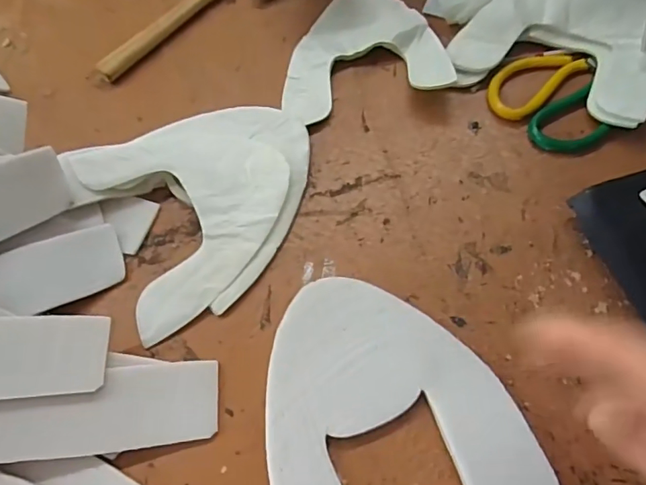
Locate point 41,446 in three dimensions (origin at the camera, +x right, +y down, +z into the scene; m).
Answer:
(-0.194, 0.141, 0.346)

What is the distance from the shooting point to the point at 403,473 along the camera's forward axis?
1.114 feet

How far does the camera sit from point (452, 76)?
1.470 feet

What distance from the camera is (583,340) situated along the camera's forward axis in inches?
9.45

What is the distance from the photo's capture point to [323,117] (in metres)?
0.474

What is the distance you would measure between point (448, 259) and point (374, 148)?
0.128 m

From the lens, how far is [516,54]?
0.480 meters

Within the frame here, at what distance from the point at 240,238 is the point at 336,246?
0.081 metres

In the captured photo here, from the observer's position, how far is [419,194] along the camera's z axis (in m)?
0.435

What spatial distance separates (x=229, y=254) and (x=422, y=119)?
221 mm

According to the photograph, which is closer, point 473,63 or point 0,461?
point 0,461

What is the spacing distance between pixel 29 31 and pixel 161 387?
480 mm

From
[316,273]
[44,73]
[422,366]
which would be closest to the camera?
[422,366]

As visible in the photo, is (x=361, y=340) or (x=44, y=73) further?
(x=44, y=73)

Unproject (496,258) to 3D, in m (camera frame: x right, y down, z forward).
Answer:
(0.140, 0.013, 0.401)

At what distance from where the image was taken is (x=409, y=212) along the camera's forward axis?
429 millimetres

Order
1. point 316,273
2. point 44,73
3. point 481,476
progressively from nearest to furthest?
point 481,476
point 316,273
point 44,73

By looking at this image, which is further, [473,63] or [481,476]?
[473,63]

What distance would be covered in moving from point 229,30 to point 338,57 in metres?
0.142

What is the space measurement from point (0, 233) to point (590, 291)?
469mm

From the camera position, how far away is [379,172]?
44.9cm

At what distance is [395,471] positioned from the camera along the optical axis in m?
0.341

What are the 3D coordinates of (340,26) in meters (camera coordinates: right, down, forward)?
(0.018, -0.227, 0.519)
